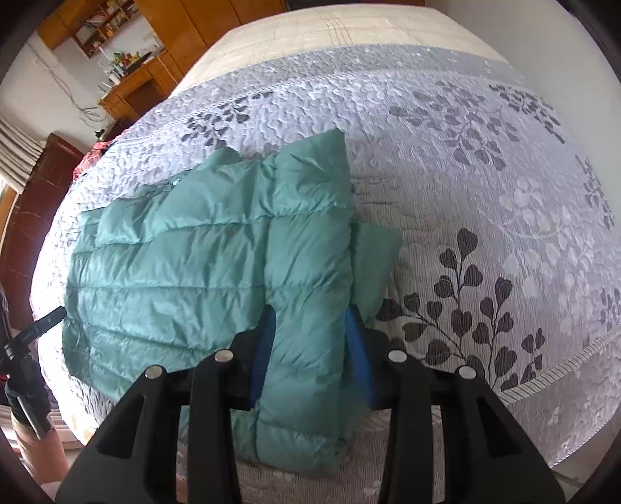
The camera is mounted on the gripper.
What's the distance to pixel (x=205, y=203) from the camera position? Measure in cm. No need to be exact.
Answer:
20
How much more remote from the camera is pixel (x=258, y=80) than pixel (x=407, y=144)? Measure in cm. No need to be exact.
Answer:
13
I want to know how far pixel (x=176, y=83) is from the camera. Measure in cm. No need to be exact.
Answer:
163
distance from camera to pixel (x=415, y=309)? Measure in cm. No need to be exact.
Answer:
19
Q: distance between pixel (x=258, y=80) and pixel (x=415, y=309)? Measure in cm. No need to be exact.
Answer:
49
